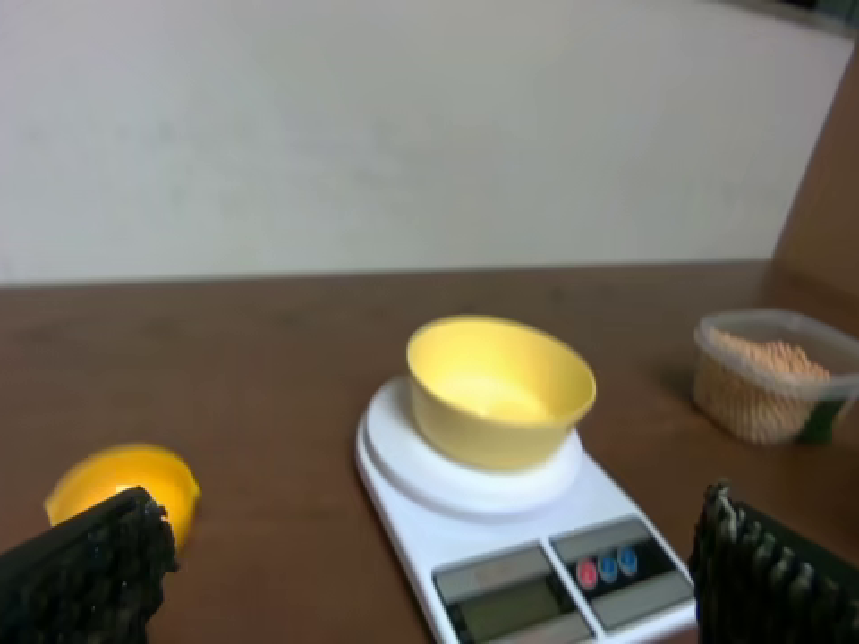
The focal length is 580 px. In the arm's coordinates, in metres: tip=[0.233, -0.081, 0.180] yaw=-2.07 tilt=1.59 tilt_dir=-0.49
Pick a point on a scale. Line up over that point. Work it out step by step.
Scale: pixel (541, 562)
Spot straight below the gripper: below the image
Error right in the image: about 0.082 m
Error up in the image: about 0.155 m
Image right, in the arm's axes = (cos(yaw), sin(yaw)) = (cos(-2.07), sin(-2.07)) = (-0.479, -0.878)
Image up, in the arm's axes = (-sin(yaw), cos(yaw)) = (0.878, -0.479)
Move = error right * image right + error up * image up = 0.082 * (-0.479, -0.878) + 0.155 * (0.878, -0.479) = (0.097, -0.146) m
Target = tip + move = (0.233, -0.081) + (0.097, -0.146) = (0.330, -0.227) m
Length of the move = sqrt(0.097^2 + (-0.146)^2) = 0.175 m
Lined up to begin with (within 0.02 m)? 0.175 >= 0.02, so no
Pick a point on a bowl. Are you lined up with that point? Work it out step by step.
Bowl: pixel (500, 381)
Spot straight below the gripper: below the image
Error right in the image: about 0.064 m
Error up in the image: about 0.281 m
Image right, in the arm's axes = (cos(yaw), sin(yaw)) = (cos(-2.07), sin(-2.07)) = (-0.479, -0.878)
Image up, in the arm's axes = (-sin(yaw), cos(yaw)) = (0.878, -0.479)
Move = error right * image right + error up * image up = 0.064 * (-0.479, -0.878) + 0.281 * (0.878, -0.479) = (0.216, -0.191) m
Target = tip + move = (0.233, -0.081) + (0.216, -0.191) = (0.449, -0.272) m
Length of the move = sqrt(0.216^2 + (-0.191)^2) = 0.288 m
Lined up (within 0.02 m)? 0.288 >= 0.02, so no
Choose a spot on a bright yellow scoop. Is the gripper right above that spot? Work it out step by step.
Bright yellow scoop: pixel (127, 466)
Spot straight below the gripper: below the image
Error right in the image: about -0.142 m
Error up in the image: about 0.173 m
Image right, in the arm's axes = (cos(yaw), sin(yaw)) = (cos(-2.07), sin(-2.07)) = (-0.479, -0.878)
Image up, in the arm's axes = (-sin(yaw), cos(yaw)) = (0.878, -0.479)
Move = error right * image right + error up * image up = -0.142 * (-0.479, -0.878) + 0.173 * (0.878, -0.479) = (0.220, 0.042) m
Target = tip + move = (0.233, -0.081) + (0.220, 0.042) = (0.453, -0.039) m
Length of the move = sqrt(0.220^2 + 0.042^2) = 0.224 m
Lined up (within 0.02 m)? 0.224 >= 0.02, so no
